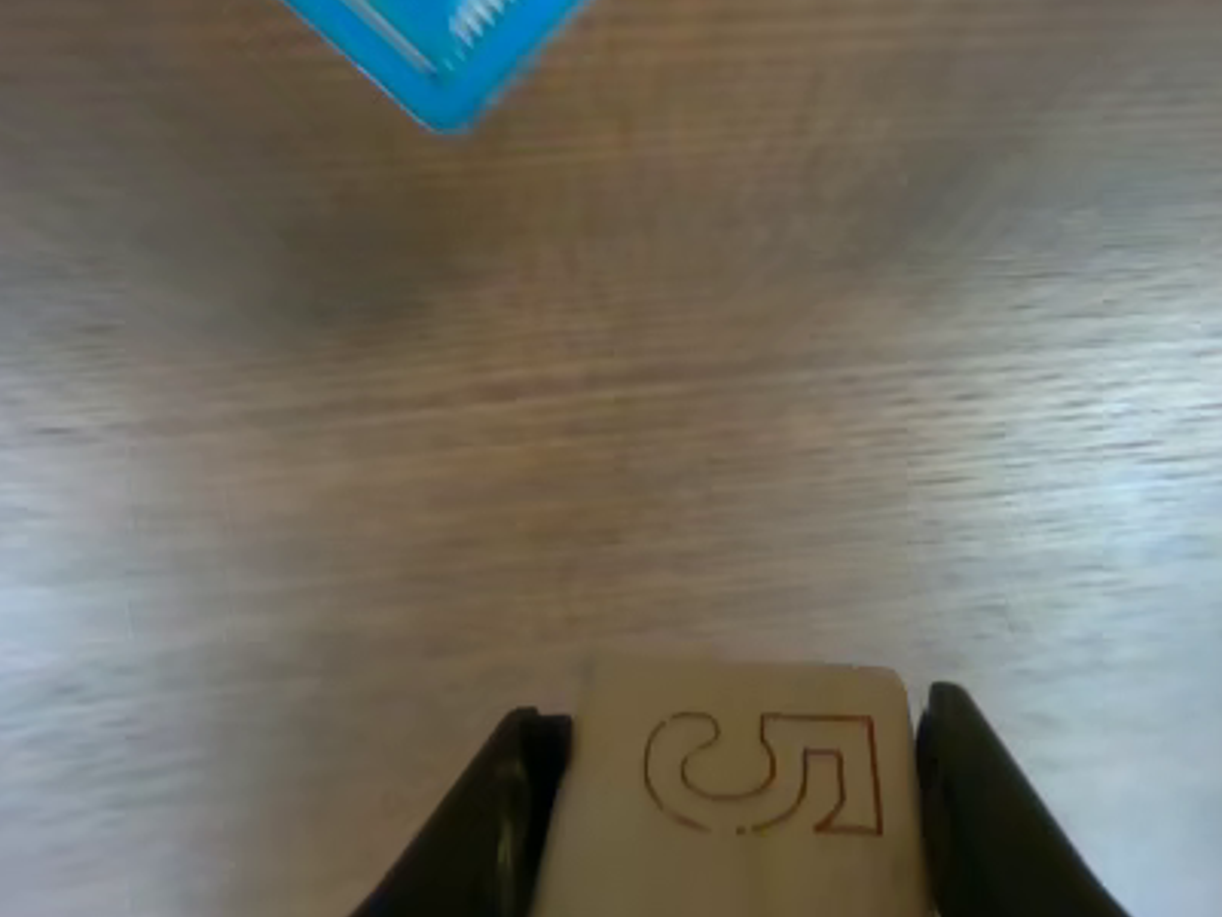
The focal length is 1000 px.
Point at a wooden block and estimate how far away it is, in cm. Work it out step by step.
Position in the image: (734, 826)
Opposite edges: (558, 806), (918, 817)
Size in the image = √((918 − 558)² + (817 − 806)²) = 360 px
Real size ≈ 2.7 cm
Depth = focal length × real size ÷ size in the image = 1000 × 2.7 ÷ 360 = 7.5 cm
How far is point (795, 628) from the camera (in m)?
0.172
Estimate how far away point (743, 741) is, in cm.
8.2
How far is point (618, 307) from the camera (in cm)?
13.8
